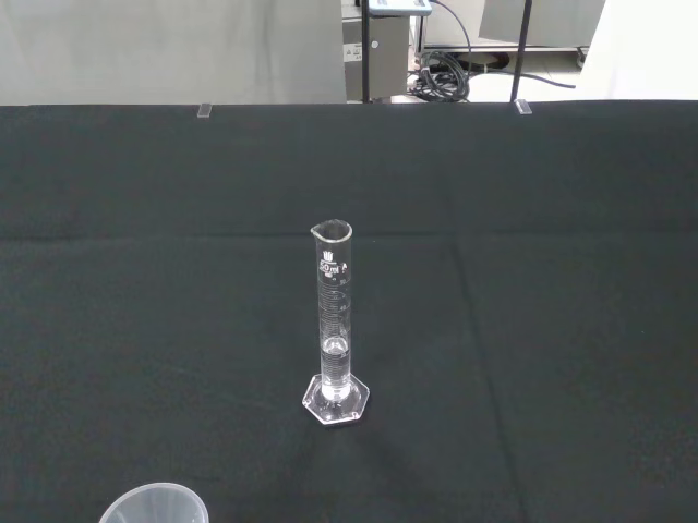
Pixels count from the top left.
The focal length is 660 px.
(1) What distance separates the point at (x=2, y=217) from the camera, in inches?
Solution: I'd estimate 32.4 inches.
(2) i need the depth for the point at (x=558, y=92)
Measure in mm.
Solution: Somewhere near 2409 millimeters.
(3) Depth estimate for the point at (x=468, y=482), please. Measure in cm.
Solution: About 55.4 centimeters.
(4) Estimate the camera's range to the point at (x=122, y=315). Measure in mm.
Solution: I'd estimate 697 millimeters.
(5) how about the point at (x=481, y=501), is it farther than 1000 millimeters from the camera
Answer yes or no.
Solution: no
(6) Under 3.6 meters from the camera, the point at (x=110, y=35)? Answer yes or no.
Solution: yes
